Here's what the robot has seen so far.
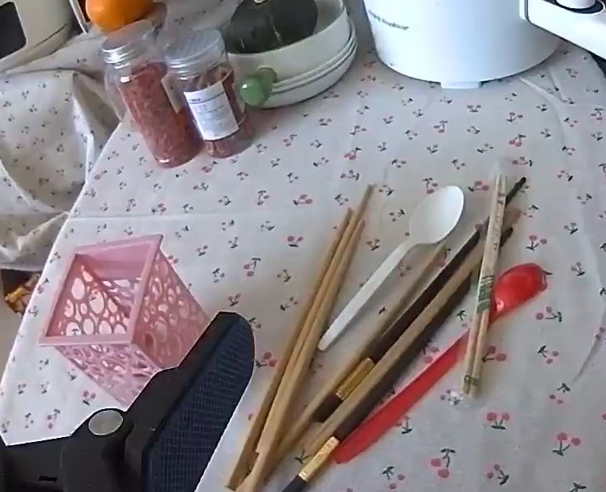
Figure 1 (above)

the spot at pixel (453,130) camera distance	17.5 inches
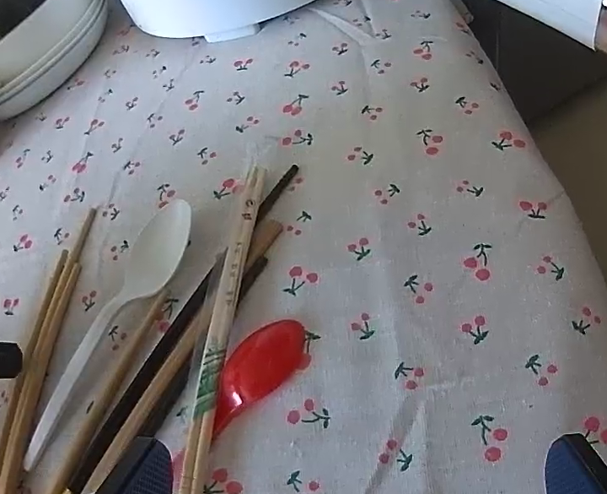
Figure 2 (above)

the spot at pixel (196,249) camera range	10.5 inches
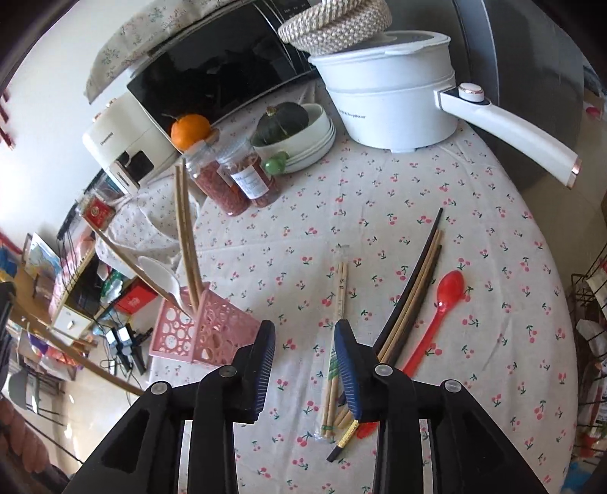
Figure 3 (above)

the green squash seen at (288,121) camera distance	13.5 inches
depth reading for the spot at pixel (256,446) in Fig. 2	8.0 inches
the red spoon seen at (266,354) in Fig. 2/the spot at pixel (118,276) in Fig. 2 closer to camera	the red spoon seen at (266,354) in Fig. 2
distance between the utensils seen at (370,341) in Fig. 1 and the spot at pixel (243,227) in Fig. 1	6.5 inches
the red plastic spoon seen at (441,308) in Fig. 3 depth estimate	7.7 inches
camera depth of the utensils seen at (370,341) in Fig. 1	12.9 inches
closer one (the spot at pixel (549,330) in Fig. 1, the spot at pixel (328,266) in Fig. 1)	the spot at pixel (549,330) in Fig. 1
